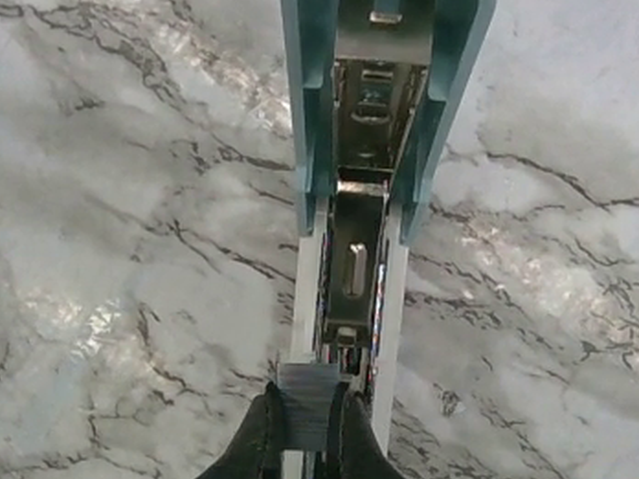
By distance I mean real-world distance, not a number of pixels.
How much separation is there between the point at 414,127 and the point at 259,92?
83 mm

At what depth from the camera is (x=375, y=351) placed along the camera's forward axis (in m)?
0.178

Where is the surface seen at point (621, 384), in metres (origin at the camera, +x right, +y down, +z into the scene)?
(0.088, 0.042, 0.204)

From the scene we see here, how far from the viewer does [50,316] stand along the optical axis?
0.210 metres

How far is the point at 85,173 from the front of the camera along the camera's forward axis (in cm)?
20.7

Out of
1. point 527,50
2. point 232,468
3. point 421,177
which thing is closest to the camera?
point 232,468

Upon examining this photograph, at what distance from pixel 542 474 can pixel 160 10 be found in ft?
0.561

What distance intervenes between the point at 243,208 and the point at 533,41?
0.092m

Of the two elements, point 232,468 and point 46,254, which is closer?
point 232,468

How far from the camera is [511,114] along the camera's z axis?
20.2cm

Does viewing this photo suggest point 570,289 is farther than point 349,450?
Yes

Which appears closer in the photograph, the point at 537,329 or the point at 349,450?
the point at 349,450

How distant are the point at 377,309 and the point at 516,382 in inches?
2.33

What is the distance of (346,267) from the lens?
0.165 m

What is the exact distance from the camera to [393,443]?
20.8 cm

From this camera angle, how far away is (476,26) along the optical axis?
10.3 cm

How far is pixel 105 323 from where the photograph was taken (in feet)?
0.686

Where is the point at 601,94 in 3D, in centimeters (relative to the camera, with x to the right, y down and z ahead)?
(7.7, -4.0, 20.0)

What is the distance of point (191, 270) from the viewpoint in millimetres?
207

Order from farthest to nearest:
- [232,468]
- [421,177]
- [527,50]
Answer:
[527,50] → [421,177] → [232,468]

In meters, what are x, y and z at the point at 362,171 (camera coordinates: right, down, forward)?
(0.009, -0.013, 0.148)

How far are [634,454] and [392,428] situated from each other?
7.3cm
